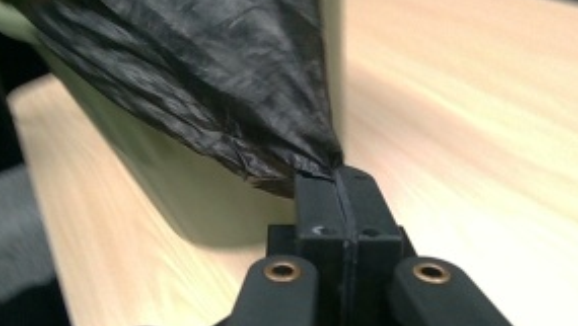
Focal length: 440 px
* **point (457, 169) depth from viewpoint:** 13.5 inches
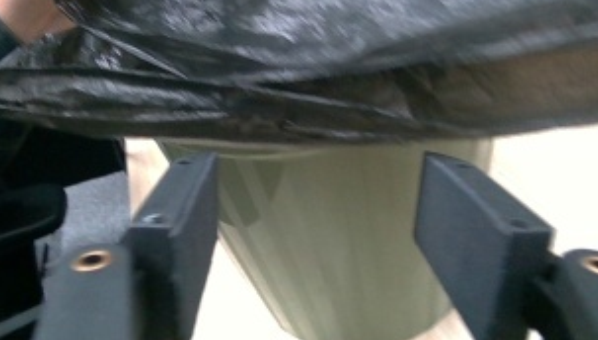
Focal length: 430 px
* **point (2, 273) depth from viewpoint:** 19.0 inches
